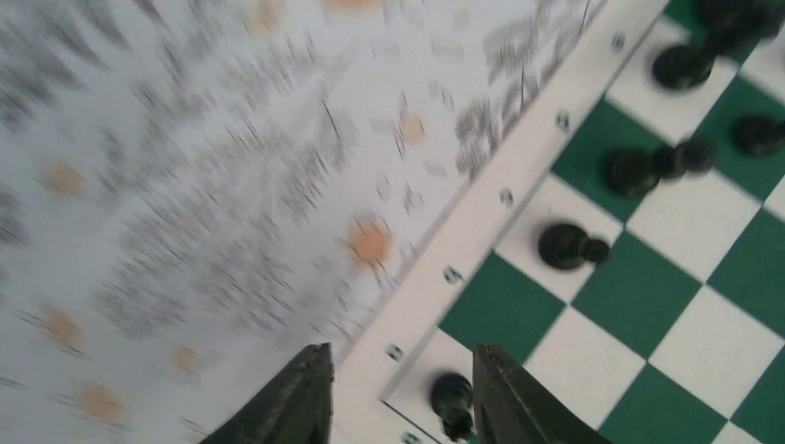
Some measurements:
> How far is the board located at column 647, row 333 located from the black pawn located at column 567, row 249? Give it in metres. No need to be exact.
approx 0.05 metres
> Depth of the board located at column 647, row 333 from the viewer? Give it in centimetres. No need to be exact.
Close to 15 centimetres.
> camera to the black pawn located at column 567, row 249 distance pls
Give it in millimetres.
Its depth is about 140 millimetres.
